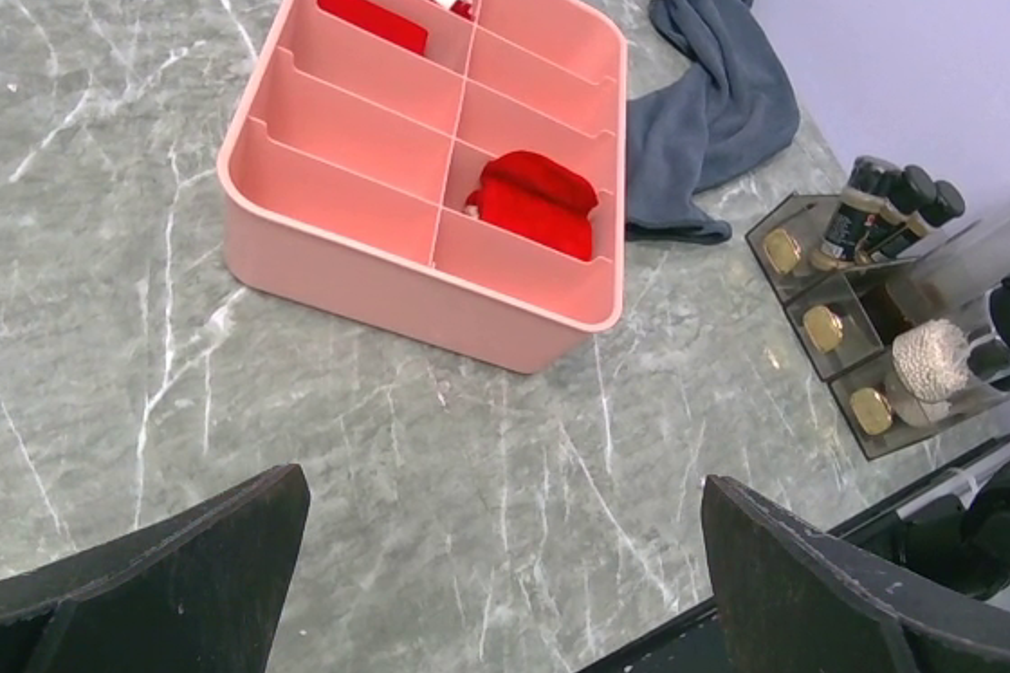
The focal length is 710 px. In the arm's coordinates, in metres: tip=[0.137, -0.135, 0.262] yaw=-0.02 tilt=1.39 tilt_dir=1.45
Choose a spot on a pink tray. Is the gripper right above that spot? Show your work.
Pink tray: pixel (359, 141)
Where the gripper would land: (280, 648)
Gap right in the image: about -0.011 m (measured parallel to the ground, though from here the point appears right of the landing spot)
Gap up in the image: about 0.307 m
Image right, in the arm's axes = (cos(yaw), sin(yaw)) = (cos(-0.02), sin(-0.02)) = (1.000, -0.020)
Image up, in the arm's axes = (-sin(yaw), cos(yaw)) = (0.020, 1.000)
Move = gap right * image right + gap up * image up = -0.011 * (1.000, -0.020) + 0.307 * (0.020, 1.000) = (-0.005, 0.307) m
New position = tip + move = (0.137, -0.135) + (-0.005, 0.307) = (0.132, 0.172) m
Length of the move = sqrt((-0.005)^2 + 0.307^2) = 0.307 m
Lined up (within 0.02 m)? 0.307 >= 0.02, so no
